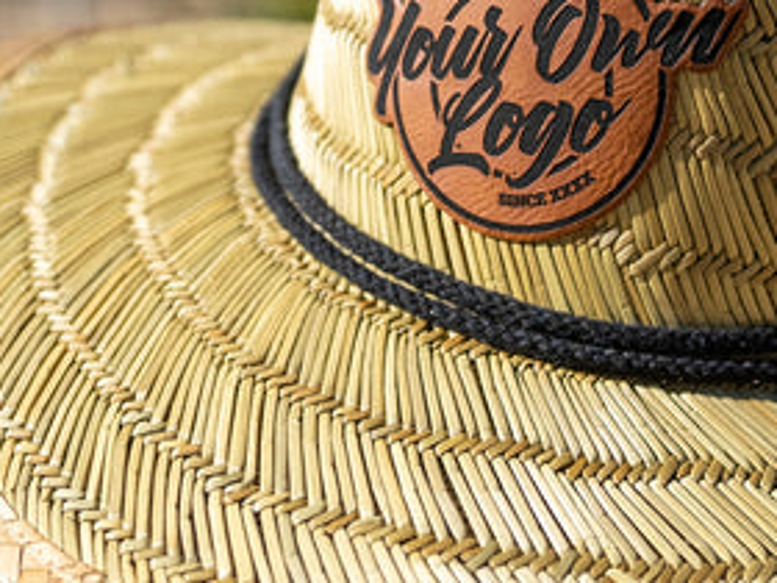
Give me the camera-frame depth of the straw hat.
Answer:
42.6 centimeters
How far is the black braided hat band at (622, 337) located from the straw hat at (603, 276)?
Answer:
1.4 centimeters
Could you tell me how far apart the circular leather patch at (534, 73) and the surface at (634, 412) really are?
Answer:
7.8 centimeters
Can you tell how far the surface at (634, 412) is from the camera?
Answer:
42.3 centimeters
